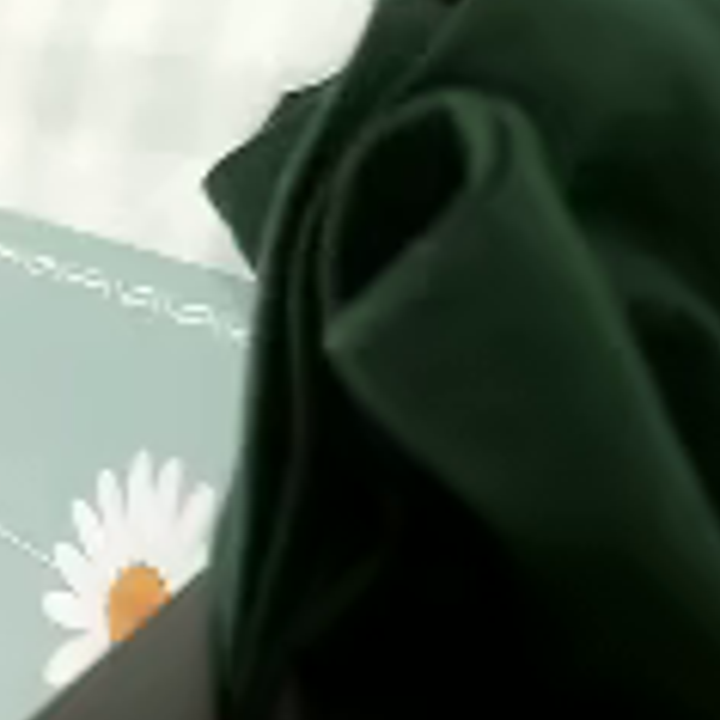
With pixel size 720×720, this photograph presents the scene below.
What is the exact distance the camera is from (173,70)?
0.555 meters

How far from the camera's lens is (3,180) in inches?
24.85

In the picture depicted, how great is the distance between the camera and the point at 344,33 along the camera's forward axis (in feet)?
1.612

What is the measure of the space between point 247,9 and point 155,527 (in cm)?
20.1

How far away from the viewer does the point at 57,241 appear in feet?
1.954

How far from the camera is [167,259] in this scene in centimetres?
54.3

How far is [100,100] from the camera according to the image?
586 mm

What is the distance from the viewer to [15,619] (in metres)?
0.581

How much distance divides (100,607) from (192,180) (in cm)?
17.1

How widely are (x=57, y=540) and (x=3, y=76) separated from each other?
22.5cm

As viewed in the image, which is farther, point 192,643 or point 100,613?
point 100,613

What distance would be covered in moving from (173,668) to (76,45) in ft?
1.625

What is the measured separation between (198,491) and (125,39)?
0.199 meters

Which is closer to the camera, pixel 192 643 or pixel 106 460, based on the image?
pixel 192 643

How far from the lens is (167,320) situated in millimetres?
539

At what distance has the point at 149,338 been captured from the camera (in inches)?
21.42

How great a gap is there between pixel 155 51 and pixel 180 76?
0.022 metres

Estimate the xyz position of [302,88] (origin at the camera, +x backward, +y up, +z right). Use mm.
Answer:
(-501, 98, -21)

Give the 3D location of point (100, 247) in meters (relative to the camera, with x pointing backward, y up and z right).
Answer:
(-0.573, 0.047, -0.108)

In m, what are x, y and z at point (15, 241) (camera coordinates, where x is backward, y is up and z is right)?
(-0.617, 0.053, -0.155)
